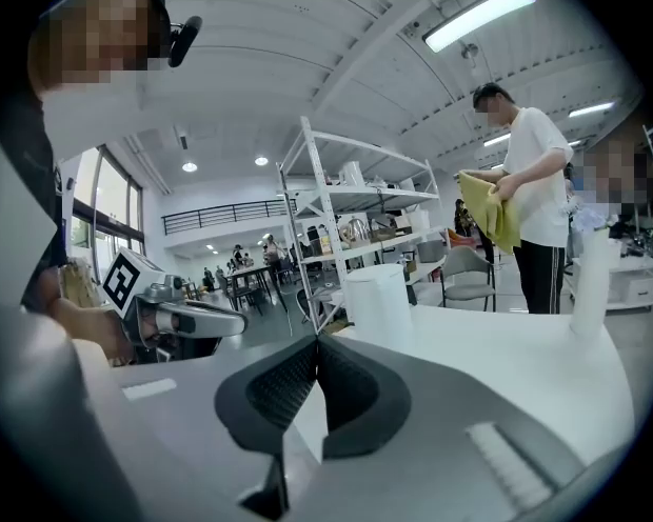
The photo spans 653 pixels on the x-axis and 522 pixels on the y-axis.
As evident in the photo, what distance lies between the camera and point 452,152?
3.17m

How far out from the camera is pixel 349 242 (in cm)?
112.3

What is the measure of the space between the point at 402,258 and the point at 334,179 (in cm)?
116.5

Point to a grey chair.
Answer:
(466, 269)

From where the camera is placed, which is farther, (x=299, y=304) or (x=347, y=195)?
(x=299, y=304)

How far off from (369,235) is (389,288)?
0.90 metres

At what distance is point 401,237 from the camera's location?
4.172 feet

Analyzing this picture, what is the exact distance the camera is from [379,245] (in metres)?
1.12

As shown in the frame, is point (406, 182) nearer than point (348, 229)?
No

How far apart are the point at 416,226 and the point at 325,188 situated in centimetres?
114.9

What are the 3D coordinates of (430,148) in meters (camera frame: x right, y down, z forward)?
(2.540, -2.691, 3.007)

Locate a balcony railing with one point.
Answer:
(221, 214)

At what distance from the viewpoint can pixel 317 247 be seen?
122.8 cm

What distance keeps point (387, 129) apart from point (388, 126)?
0.07 metres

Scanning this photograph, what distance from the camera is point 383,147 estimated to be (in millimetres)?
2379

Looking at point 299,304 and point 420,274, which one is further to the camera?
point 299,304

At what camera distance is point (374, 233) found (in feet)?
3.88

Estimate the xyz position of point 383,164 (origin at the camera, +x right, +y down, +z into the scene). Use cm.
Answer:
(65.0, -107.3, 157.4)

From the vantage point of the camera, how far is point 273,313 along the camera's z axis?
2346mm

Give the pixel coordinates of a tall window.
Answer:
(116, 209)
